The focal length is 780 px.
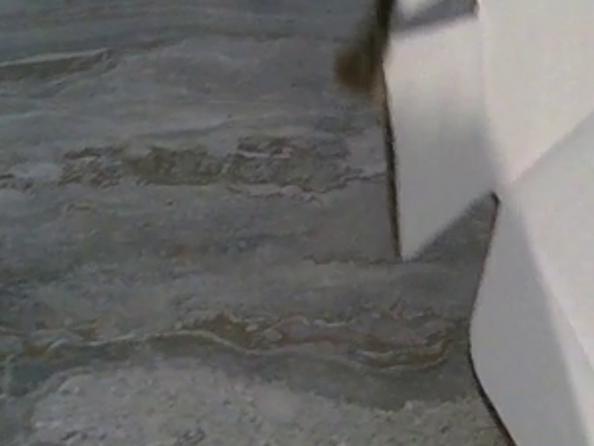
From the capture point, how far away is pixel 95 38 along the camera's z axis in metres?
0.40

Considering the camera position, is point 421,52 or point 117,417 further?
point 117,417

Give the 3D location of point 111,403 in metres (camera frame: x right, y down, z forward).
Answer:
(-0.050, 0.049, 0.215)

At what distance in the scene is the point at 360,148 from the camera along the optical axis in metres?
0.35

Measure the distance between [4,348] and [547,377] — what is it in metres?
0.17

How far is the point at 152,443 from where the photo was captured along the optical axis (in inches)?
8.10

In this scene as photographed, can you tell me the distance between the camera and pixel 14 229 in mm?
268

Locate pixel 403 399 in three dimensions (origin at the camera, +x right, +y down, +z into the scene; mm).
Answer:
(32, 54, 231)

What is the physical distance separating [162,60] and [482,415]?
24.1 cm

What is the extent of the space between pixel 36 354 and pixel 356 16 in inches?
12.79

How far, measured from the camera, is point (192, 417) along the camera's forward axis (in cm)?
21.5

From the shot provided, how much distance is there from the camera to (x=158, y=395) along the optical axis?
0.22 metres

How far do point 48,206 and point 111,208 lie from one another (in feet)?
0.07

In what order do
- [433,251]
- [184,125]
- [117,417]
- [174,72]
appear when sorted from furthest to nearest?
[174,72]
[184,125]
[433,251]
[117,417]

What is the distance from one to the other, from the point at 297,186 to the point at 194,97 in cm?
7.8

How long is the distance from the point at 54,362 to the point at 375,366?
94 millimetres

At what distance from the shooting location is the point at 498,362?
99mm

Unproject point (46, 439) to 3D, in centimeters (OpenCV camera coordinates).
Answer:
(-6.4, 5.5, 20.3)

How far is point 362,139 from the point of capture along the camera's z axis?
0.36m

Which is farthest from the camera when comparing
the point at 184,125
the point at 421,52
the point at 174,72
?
the point at 174,72

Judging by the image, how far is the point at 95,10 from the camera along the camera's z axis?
421 mm

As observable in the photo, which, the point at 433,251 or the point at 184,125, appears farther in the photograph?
the point at 184,125

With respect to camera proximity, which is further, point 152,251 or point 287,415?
point 152,251
